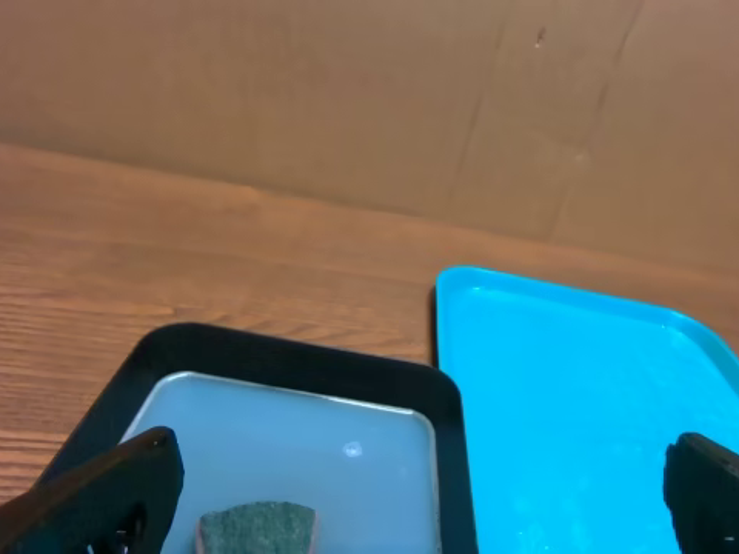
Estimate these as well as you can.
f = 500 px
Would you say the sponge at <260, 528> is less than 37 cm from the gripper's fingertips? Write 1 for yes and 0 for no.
1
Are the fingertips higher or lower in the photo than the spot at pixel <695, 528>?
higher
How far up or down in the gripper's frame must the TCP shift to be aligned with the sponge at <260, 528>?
down 12.3 cm
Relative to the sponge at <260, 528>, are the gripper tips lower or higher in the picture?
higher
